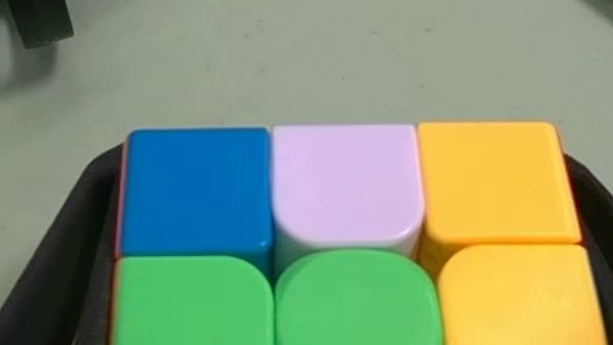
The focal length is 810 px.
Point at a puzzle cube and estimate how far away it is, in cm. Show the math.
Pixel: (356, 294)
Edge pixels: (277, 337), (440, 324)
Size in the image = √((440 - 277)² + (337 - 324)²) = 164 px
Real size ≈ 1.7 cm
Distance from the camera = focal length × real size / size in the image = 810 × 1.7 / 164 = 8.4 cm
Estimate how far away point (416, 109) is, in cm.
17.4
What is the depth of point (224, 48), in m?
0.182
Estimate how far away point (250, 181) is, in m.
0.097
